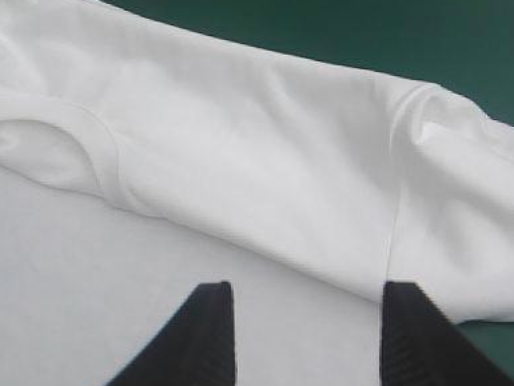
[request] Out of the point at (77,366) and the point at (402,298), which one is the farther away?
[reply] The point at (77,366).
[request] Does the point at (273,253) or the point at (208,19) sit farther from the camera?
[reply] The point at (208,19).
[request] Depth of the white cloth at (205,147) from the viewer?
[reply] 433 mm.
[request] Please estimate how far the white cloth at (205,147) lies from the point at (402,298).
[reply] 332 mm.
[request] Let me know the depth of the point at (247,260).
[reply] 403 mm.
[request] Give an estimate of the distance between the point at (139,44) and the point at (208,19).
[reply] 55 mm.
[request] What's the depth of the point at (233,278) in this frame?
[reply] 401 mm.
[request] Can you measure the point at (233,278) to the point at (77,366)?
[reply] 105 mm.
